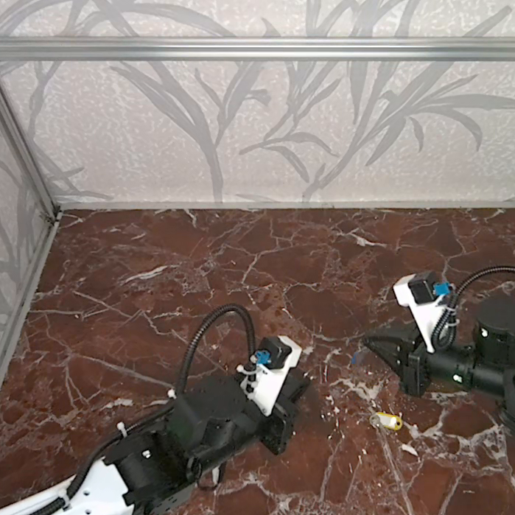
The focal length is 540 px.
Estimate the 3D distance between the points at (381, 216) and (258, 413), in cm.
67.3
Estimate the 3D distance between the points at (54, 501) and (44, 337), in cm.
56.9
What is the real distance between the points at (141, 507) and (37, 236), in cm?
85.3
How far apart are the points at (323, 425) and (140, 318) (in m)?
0.41
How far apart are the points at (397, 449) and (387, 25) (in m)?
0.73
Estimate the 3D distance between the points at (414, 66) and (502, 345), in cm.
63.6
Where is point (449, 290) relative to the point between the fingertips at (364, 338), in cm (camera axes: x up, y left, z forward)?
7.3, -8.5, -10.6
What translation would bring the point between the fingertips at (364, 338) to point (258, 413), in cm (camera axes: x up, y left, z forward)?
-7.9, 14.1, -8.2
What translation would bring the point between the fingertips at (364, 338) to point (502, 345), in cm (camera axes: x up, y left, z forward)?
1.7, -12.6, -16.0
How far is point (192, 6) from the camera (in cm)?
92.7
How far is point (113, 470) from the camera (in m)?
0.56
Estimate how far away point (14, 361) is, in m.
0.99
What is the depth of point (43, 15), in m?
0.93
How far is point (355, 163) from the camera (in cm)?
119.9
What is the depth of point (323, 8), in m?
0.94
